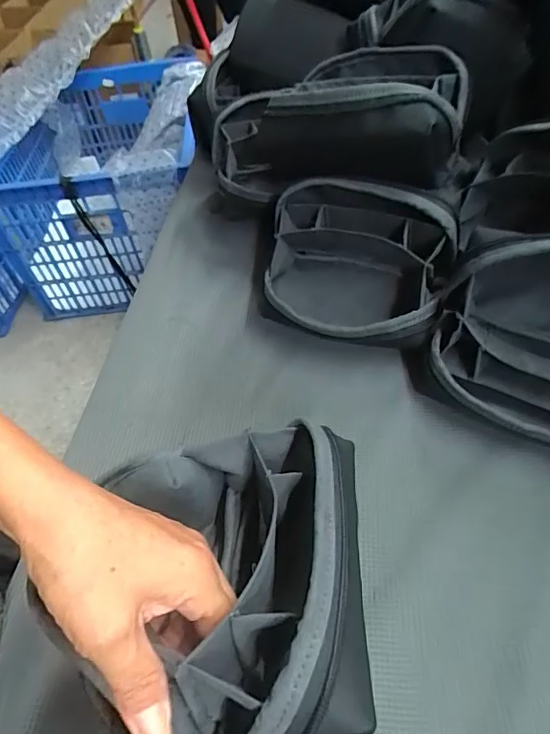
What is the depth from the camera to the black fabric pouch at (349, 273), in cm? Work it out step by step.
Edges: (269, 262), (454, 262)
Physical span parallel to the image plane ≈ 16.9 cm
Span in pixels = 454 - 269 = 185 px
Focal length ≈ 480 px
Depth = focal length · physical span / span in pixels = 480 · 16.9 / 185 = 43.8 cm
